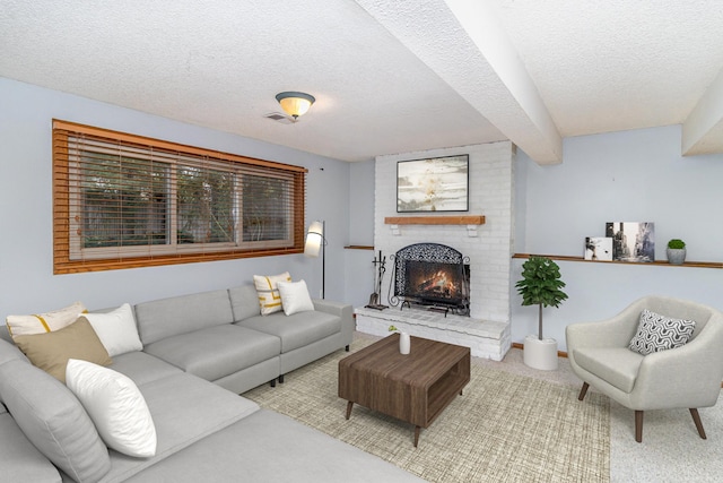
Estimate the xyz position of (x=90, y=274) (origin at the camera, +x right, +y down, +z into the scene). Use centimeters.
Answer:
(-223, 27, 294)

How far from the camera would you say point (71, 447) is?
129 cm

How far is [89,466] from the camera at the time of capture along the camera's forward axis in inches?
52.4

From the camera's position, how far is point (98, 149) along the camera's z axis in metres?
2.97

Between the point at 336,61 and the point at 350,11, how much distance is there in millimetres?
527

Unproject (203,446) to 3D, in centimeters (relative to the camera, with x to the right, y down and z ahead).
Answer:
(-70, 91, 159)

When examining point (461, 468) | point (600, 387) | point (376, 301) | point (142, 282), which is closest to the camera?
point (461, 468)

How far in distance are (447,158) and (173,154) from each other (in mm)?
3135

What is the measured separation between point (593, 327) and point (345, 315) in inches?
91.6

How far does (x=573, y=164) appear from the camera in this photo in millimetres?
4117

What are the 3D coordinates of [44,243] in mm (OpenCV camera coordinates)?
(-2409, 17, 2713)

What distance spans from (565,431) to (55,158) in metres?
4.27

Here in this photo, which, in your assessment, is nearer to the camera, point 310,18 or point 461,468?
point 310,18

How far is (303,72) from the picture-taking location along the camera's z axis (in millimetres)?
2350

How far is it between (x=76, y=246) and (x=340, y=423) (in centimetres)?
254

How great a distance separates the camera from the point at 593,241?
156 inches

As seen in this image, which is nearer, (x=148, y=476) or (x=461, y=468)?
(x=148, y=476)

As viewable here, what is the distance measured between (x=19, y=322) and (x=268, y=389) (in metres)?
1.77

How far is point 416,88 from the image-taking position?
2.59 m

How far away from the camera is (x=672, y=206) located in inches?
144

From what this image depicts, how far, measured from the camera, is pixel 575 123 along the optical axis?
3.50 m

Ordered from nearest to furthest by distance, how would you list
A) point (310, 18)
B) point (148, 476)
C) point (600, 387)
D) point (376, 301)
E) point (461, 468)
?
point (148, 476) < point (310, 18) < point (461, 468) < point (600, 387) < point (376, 301)

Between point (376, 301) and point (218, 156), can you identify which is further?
point (376, 301)
